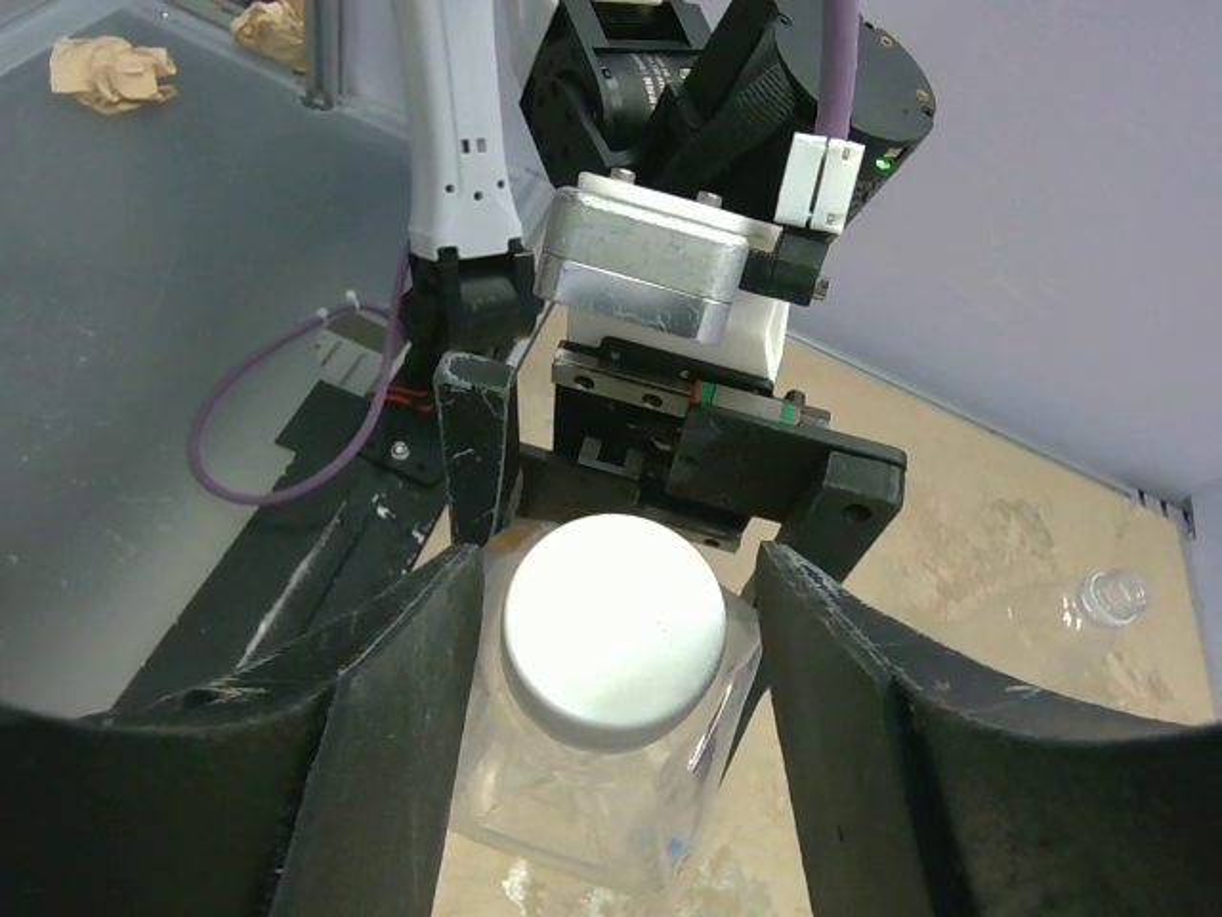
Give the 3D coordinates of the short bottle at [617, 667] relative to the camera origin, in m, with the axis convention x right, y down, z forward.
(-0.001, 0.033, 0.125)
